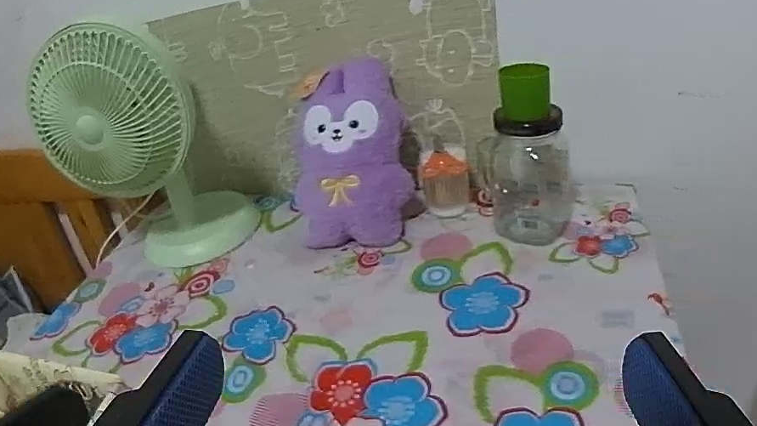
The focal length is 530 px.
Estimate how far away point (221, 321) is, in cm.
50.7
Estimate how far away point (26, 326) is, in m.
0.673
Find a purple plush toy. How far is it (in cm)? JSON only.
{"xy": [352, 190], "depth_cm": 58.0}
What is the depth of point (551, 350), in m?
0.422
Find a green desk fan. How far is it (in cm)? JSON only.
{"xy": [111, 103], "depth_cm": 46.6}
